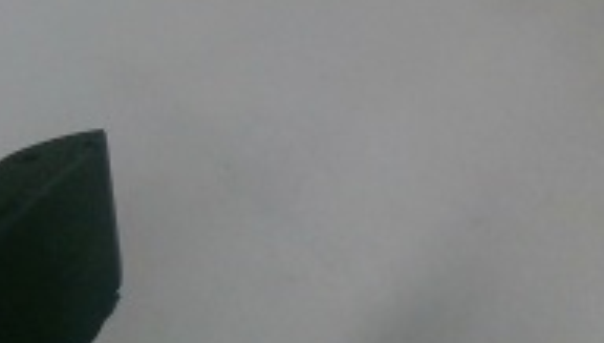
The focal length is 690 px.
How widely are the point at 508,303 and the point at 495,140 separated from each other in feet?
0.205

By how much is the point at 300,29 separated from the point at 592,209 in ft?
0.394

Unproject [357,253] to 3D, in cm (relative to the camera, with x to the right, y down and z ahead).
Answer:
(1.6, 2.3, 19.5)

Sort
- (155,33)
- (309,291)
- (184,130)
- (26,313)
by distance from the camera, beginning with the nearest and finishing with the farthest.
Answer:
(26,313) → (309,291) → (184,130) → (155,33)

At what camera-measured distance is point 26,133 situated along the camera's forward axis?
19.8cm

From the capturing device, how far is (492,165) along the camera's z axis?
226 mm

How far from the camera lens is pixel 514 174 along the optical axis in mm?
226

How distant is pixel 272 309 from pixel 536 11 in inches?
7.31

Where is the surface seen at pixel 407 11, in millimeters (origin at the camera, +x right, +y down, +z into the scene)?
(42, -64, 267)

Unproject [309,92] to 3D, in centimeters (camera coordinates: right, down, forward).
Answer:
(0.3, -2.7, 22.9)

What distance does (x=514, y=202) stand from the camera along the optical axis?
0.218 meters

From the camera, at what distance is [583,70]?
268 millimetres

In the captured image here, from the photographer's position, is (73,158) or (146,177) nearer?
(73,158)

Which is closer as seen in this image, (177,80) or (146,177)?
(146,177)

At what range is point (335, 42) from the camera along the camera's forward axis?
0.247 meters

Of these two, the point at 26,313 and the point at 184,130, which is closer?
the point at 26,313

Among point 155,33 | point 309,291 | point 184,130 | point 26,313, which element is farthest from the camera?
point 155,33

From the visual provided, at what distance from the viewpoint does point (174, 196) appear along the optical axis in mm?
195

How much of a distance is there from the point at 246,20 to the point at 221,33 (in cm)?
1.2

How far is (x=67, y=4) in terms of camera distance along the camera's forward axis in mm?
231

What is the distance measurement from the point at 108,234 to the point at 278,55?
0.512ft

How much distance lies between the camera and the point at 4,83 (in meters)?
0.207

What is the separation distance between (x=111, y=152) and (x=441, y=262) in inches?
3.91
